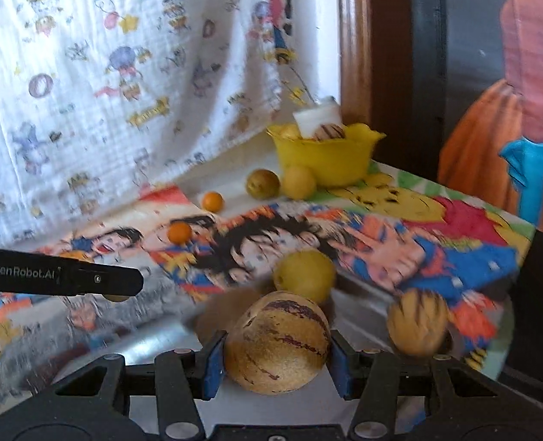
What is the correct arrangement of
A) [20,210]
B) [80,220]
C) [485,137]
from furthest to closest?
[485,137]
[80,220]
[20,210]

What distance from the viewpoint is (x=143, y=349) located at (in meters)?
0.24

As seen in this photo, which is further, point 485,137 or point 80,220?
point 485,137

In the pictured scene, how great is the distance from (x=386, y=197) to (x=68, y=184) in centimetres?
50.6

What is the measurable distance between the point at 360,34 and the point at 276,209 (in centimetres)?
42.1

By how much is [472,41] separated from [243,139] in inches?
23.70

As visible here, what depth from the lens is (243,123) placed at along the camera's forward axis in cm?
56.9

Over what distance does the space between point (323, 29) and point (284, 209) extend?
0.46m

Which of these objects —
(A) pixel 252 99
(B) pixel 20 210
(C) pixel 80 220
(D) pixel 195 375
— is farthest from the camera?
(A) pixel 252 99

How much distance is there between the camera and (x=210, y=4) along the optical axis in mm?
456

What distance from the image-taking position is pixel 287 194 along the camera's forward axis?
0.52 metres

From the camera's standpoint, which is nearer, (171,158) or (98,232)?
(98,232)

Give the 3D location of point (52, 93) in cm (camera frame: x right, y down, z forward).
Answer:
(-28.5, -17.8, 32.8)

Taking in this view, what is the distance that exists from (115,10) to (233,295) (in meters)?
0.42

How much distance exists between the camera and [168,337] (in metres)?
0.25

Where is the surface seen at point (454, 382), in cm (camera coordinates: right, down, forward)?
(5.0, 4.2, 6.9)

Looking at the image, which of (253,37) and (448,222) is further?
(253,37)

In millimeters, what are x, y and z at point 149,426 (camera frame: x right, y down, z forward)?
(-85, 137, 174)

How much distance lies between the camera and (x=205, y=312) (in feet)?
0.79

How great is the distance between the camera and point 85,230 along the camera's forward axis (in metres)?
0.45

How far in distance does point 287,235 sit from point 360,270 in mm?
116

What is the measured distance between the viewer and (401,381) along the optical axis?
0.255ft

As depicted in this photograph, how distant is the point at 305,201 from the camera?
0.53 metres
